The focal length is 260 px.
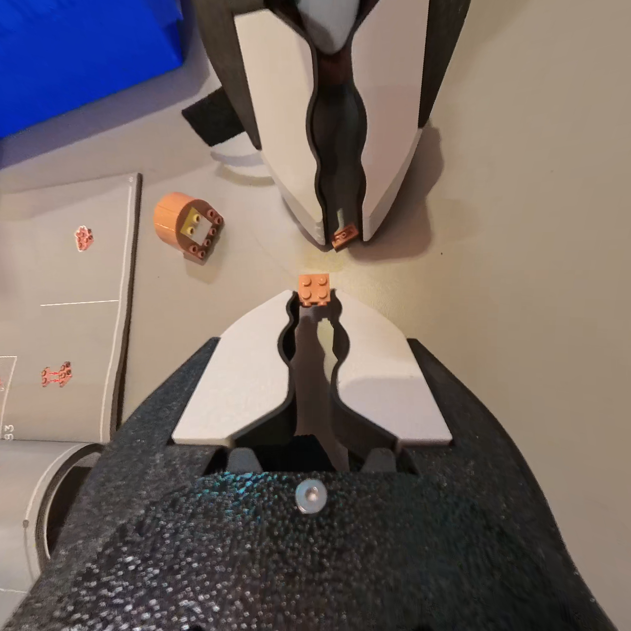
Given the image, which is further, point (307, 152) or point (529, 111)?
point (529, 111)

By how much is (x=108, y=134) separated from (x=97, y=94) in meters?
0.035

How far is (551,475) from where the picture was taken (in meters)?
0.120

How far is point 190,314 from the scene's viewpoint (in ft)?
0.552

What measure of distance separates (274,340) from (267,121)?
0.093 metres

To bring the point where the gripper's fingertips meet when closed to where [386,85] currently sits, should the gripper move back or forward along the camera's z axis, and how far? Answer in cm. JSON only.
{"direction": "back", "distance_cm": 4.1}

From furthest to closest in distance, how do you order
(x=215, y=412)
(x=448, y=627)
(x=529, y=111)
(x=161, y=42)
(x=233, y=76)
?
(x=161, y=42)
(x=529, y=111)
(x=233, y=76)
(x=215, y=412)
(x=448, y=627)

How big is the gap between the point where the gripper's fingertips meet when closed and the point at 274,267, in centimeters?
3.6

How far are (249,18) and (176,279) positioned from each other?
0.133 metres

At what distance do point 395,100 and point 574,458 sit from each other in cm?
17.3

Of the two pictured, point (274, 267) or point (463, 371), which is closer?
point (463, 371)

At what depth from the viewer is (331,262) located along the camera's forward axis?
0.512ft

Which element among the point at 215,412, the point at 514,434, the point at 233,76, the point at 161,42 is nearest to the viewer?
the point at 215,412

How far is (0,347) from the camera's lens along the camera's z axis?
7.35 inches

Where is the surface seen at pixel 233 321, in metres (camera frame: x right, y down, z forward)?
(-0.050, 0.004, 0.162)

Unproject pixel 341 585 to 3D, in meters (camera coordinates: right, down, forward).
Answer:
(0.004, 0.040, 0.039)

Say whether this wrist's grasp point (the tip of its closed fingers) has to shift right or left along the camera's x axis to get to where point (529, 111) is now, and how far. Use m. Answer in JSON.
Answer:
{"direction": "right", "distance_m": 0.120}

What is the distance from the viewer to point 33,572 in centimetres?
12.3

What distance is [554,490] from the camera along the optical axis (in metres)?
0.119

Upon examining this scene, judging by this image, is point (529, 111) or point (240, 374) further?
point (529, 111)

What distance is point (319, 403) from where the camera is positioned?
145 mm

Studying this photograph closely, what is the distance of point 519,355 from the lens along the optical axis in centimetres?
13.1

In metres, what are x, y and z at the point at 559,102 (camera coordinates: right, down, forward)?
(0.134, -0.117, 0.145)

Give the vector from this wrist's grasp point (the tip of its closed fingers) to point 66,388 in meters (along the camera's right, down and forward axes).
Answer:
(-0.159, 0.057, 0.028)

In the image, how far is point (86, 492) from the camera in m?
0.053

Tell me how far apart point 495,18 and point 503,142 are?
0.084 metres

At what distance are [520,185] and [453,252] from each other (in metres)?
0.050
